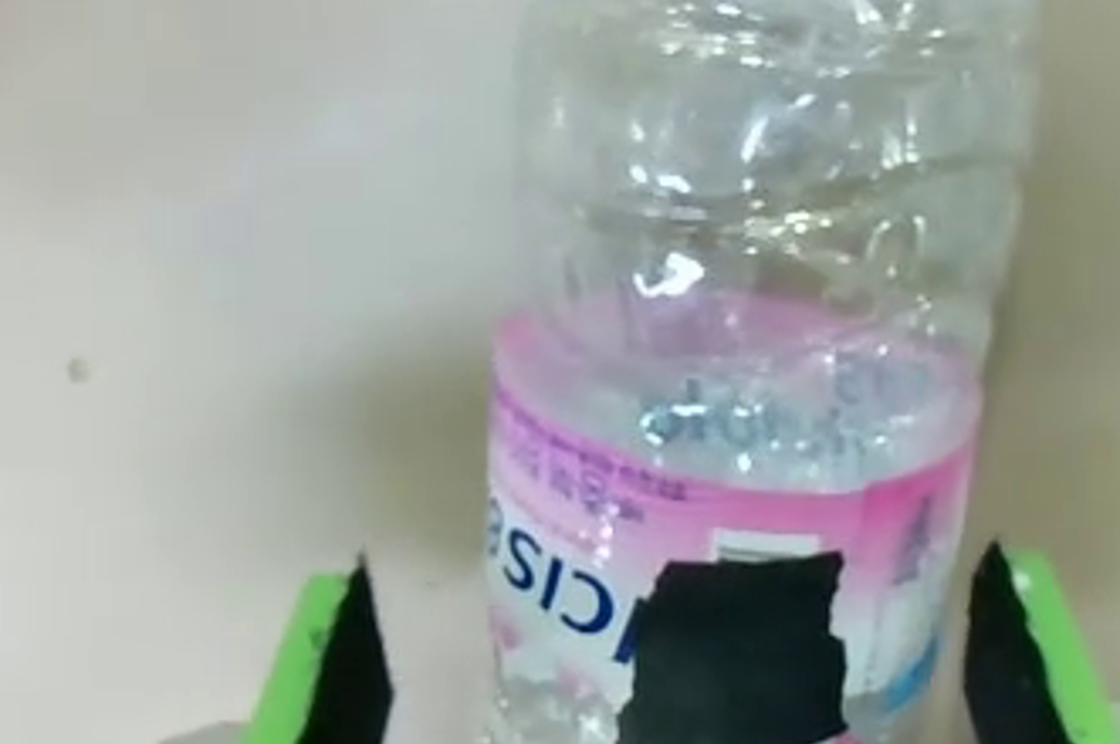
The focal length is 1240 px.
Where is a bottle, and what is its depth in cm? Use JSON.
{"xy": [776, 86], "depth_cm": 10.7}
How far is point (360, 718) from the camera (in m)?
0.13
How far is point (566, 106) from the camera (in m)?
0.12
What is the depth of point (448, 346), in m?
0.17
